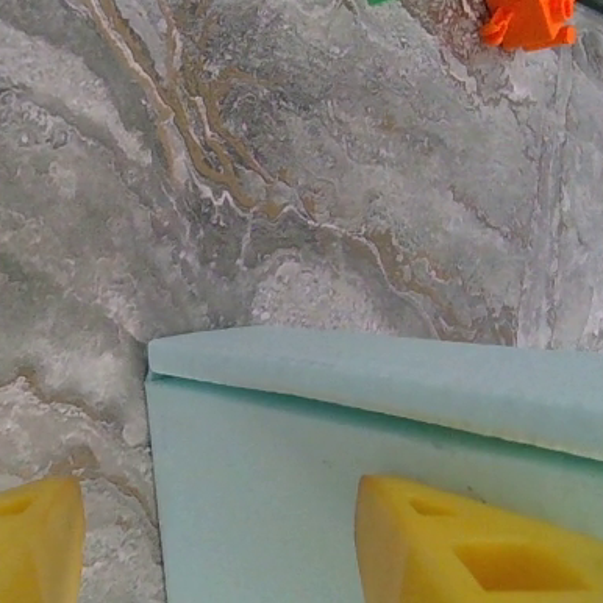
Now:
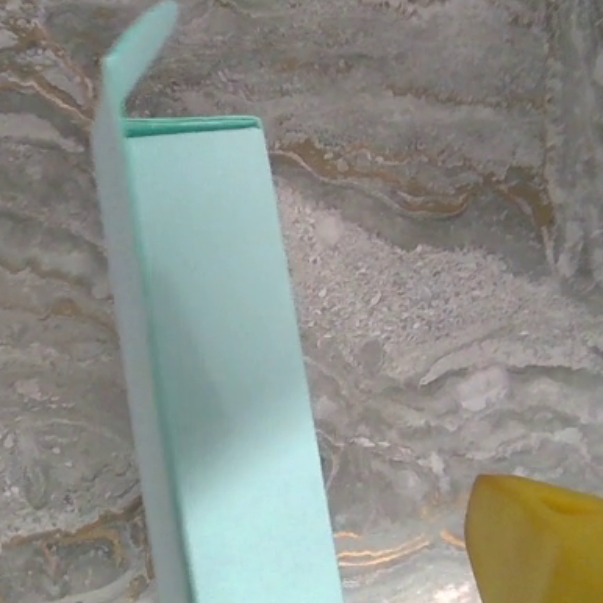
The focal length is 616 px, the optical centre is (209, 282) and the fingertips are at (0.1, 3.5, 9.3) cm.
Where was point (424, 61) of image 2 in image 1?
[475, 168]
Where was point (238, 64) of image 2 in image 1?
[346, 99]
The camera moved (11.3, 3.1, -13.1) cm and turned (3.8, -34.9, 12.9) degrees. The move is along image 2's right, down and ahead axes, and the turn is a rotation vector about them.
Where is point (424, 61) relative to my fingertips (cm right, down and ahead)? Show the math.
Same point in image 1: (475, 168)
Lens distortion: small
Corrected for the turn = (475, 168) rotated by (-3.8, 34.9, -12.9) degrees = (1114, -9)
Shift in x = 1114 - 424 = 690 px
Pixels from centre = 1114 - 209 = 905 px
Depth = (focal length * move right - pixels from centre * move ahead) / shift = (616 * 11.3 - 905 * (-13.1)) / 690 = (6960.8 - (-11855.5)) / 690 = 18816.3 / 690 = 27.3 cm
Right of the camera ≈ 9.7 cm
Down from the camera ≈ -9.9 cm
Offset = (right, down, depth) - fingertips = (9.7, -9.9, 27.3) - (0.1, 3.5, 9.3) = (9.6, -13.4, 18.0) cm
If I closed now, would that point be between the fingertips? no
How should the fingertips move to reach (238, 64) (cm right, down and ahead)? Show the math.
Same point in image 1: (346, 99)
Lens distortion: small
Corrected for the turn = (346, 99) rotated by (-3.8, 34.9, -12.9) degrees = (793, -8)
Shift in x = 793 - 238 = 555 px
Pixels from centre = 793 - 209 = 584 px
Depth = (focal length * move right - pixels from centre * move ahead) / shift = (616 * 11.3 - 584 * (-13.1)) / 555 = (6960.8 - (-7650.4)) / 555 = 14611.2 / 555 = 26.3 cm
Right of the camera = (x - centre x) * depth / focal length = (238 - 209) * 26.3 / 616 = 1.2 cm
Down from the camera = (y - centre y) * depth / focal length = (64 - 282) * 26.3 / 616 = -9.3 cm
Offset = (right, down, depth) - fingertips = (1.2, -9.3, 26.3) - (0.1, 3.5, 9.3) = (1.1, -12.8, 17.0) cm
If I closed now, would that point be between the fingertips? no
